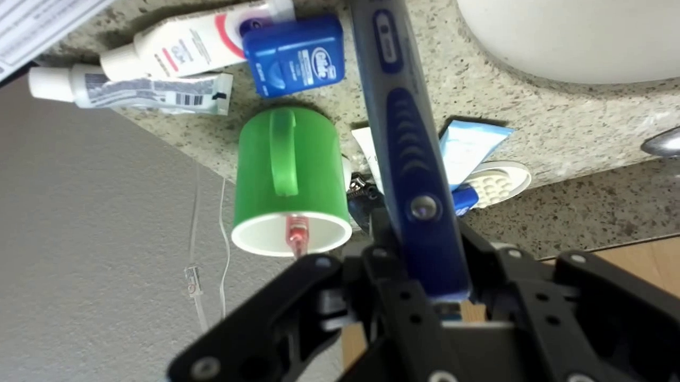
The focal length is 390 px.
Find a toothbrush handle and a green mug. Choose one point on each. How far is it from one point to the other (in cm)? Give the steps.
Toothbrush handle: pixel (418, 202), depth ≈ 13.7 cm
Green mug: pixel (289, 175), depth ≈ 21.0 cm
Offset in the image plane ≈ 5.7 cm
Depth offset = 21.0 - 13.7 = 7.3 cm
Total distance = √(offset in the image plane² + depth offset²) = √(5.7² + 7.3²) = 9.3 cm
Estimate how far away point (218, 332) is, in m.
0.091
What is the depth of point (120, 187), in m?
0.804
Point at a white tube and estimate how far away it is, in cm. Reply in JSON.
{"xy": [197, 94], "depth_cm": 22.9}
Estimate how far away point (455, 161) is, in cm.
32.7
